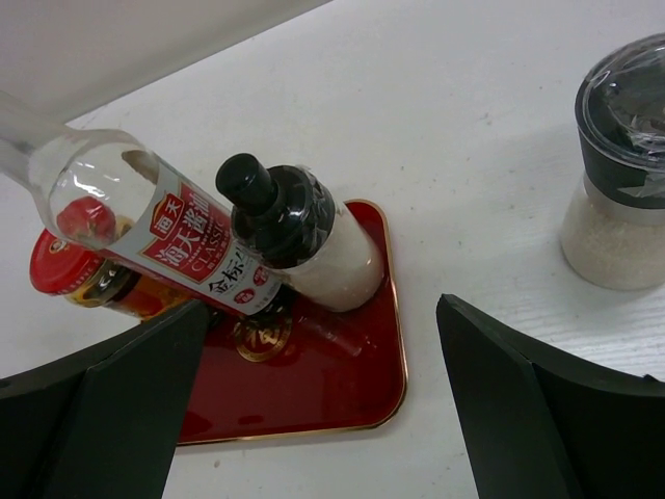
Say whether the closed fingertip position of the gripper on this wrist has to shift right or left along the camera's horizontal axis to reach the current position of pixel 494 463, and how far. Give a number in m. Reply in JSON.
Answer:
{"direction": "right", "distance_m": 0.043}

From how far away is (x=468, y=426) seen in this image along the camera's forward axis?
11.5 cm

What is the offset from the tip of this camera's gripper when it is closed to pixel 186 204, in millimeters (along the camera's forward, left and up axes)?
(77, 77, 46)

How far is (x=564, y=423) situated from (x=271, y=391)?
266 mm

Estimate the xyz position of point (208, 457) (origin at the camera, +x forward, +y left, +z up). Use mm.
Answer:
(307, 96, -155)

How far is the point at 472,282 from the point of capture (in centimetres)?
27.8

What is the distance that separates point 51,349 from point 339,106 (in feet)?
1.31

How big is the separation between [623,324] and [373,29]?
1.192ft

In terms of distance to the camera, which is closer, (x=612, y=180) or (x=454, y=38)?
(x=612, y=180)

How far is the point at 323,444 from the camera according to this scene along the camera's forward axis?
27.6 centimetres

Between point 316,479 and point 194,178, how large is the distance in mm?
330

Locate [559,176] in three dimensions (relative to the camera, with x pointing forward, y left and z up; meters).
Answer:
(0.283, -0.157, 0.054)

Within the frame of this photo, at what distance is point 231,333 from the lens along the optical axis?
0.34m

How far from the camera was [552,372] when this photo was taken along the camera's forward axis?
0.08 metres

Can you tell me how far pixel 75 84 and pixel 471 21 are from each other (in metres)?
0.60

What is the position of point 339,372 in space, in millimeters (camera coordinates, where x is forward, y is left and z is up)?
(290, -3, -85)

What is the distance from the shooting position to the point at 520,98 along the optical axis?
321mm

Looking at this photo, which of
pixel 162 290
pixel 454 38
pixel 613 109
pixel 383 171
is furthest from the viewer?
pixel 454 38

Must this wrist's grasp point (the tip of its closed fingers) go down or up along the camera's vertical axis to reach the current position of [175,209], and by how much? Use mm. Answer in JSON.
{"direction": "up", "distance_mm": 43}

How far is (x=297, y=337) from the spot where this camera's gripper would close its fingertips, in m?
0.17

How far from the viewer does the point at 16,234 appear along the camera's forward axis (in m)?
0.58

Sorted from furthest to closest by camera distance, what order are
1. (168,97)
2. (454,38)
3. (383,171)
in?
(168,97)
(454,38)
(383,171)

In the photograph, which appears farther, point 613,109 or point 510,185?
point 510,185

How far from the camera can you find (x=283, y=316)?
326mm

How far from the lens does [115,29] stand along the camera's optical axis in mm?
552

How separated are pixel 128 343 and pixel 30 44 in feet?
2.25
